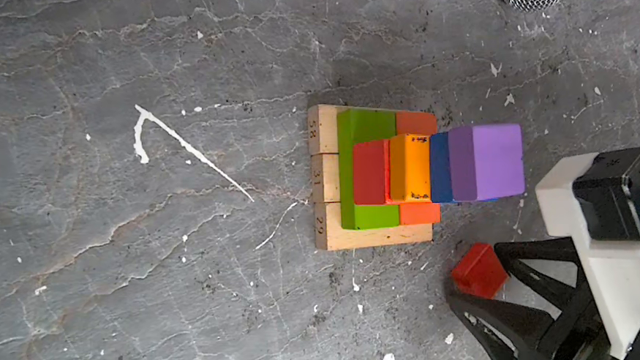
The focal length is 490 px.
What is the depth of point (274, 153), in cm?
26.7
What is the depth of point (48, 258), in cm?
21.2
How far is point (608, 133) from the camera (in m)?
0.431
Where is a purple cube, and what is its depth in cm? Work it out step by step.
Location: (487, 148)
Endpoints: (450, 165), (521, 159)
Span in the image = sqrt((521 - 450)**2 + (165 - 159)**2) = 71 px
Real span ~ 3.2 cm
Distance from the camera = focal length * real span / span in the image = 490 * 3.2 / 71 = 22.1 cm
